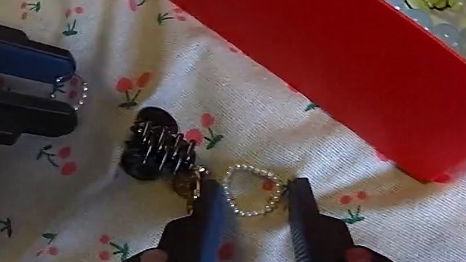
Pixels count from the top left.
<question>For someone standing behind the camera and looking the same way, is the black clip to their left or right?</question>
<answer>Left</answer>
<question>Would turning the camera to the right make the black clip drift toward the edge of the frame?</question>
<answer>Yes</answer>
